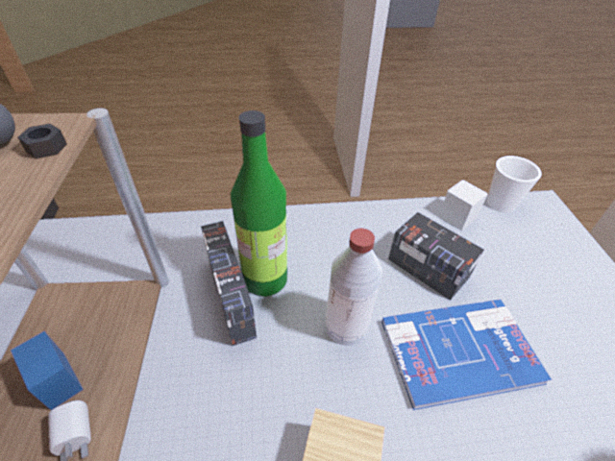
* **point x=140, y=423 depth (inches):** 19.8
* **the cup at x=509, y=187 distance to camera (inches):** 29.5
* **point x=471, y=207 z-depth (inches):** 28.3
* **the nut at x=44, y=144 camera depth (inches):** 14.6
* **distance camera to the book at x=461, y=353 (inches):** 22.2
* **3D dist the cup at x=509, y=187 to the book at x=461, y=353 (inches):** 14.0
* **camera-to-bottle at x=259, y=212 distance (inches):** 20.1
